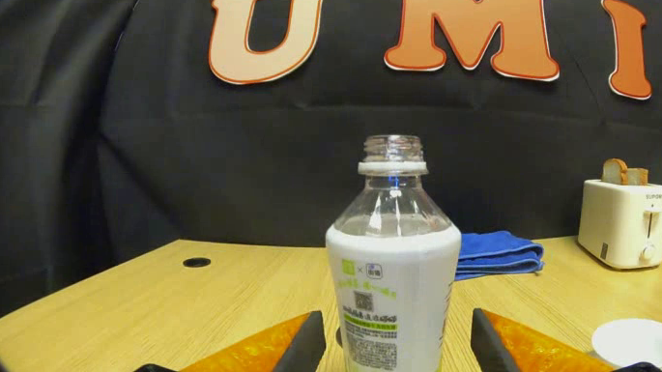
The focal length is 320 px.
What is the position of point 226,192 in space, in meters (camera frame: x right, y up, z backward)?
(-0.222, -0.016, -0.628)

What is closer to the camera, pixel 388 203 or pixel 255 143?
pixel 388 203

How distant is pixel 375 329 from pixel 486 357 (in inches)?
2.02

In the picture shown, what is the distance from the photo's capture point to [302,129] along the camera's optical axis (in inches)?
23.24

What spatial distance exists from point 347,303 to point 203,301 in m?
0.32

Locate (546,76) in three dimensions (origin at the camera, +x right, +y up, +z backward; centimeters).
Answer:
(42.5, 26.0, -47.9)

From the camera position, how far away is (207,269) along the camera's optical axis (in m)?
0.49

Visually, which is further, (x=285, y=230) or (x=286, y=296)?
(x=285, y=230)

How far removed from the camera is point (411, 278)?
0.365 ft

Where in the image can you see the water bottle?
(393, 297)

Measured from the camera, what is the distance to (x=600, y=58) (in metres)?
0.42

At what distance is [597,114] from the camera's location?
1.486 ft

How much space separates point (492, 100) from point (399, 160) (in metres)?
0.52

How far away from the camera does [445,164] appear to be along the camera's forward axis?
564mm

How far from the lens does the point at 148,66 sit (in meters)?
0.62

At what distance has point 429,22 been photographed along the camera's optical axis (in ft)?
1.70

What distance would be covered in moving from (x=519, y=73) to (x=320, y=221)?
0.53 m

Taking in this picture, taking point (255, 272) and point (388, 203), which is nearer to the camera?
point (388, 203)
